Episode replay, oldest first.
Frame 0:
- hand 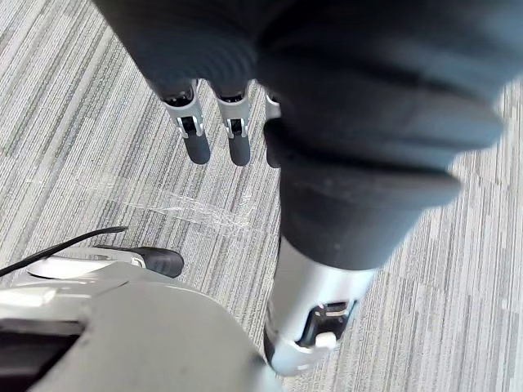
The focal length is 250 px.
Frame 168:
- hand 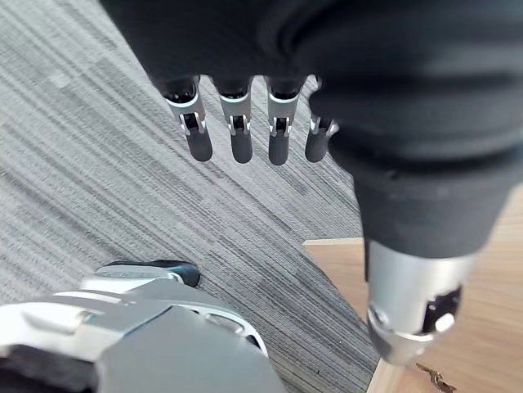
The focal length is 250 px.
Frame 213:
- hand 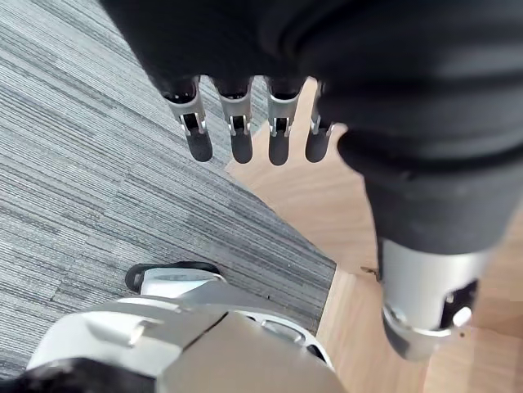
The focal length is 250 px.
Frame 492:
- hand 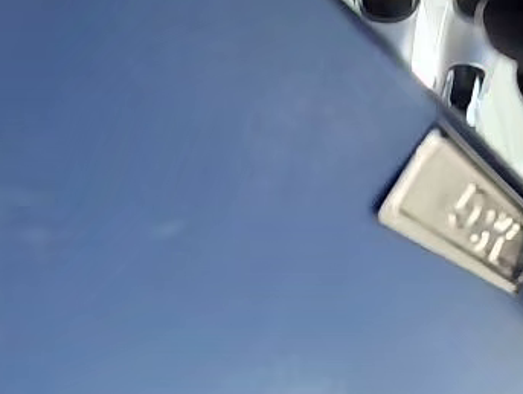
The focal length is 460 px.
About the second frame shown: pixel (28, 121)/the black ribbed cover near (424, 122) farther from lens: pixel (28, 121)
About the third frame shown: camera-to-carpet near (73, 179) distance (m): 0.493
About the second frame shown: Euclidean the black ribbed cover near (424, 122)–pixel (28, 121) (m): 0.696
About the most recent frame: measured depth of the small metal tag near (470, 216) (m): 0.080
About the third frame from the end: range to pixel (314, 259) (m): 0.690
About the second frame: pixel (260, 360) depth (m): 0.180
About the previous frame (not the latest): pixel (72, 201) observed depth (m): 0.487
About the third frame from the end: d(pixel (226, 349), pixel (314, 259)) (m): 0.562
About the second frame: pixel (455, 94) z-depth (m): 0.038
